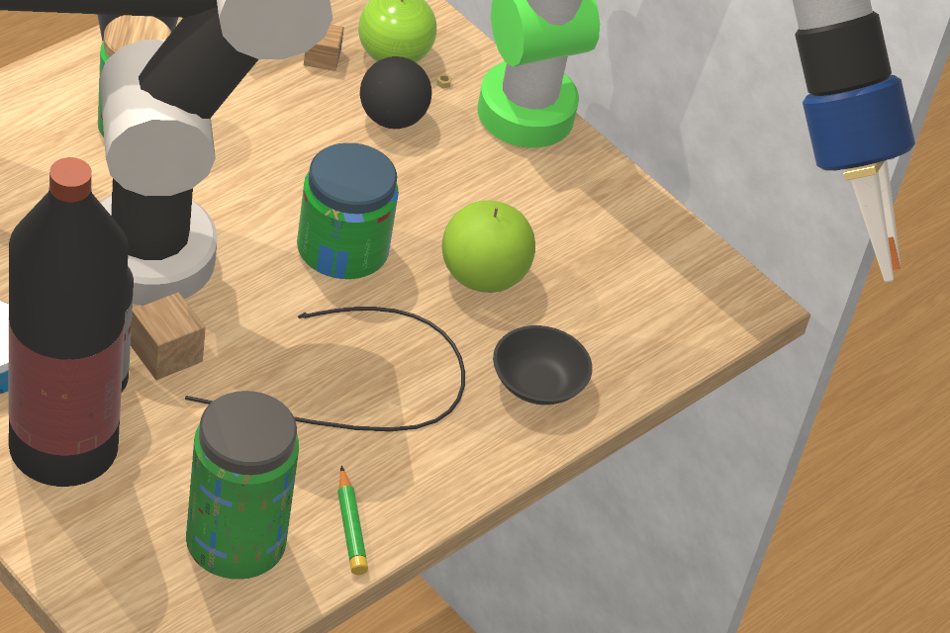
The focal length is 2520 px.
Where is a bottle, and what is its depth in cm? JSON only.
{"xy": [66, 332], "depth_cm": 188.1}
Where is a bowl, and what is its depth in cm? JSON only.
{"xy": [542, 364], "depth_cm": 217.0}
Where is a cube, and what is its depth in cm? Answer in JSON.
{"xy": [167, 335], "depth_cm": 208.0}
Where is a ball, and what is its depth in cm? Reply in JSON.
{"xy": [396, 92], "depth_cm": 229.9}
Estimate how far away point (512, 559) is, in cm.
292.8
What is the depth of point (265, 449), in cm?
188.3
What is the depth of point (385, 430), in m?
2.099
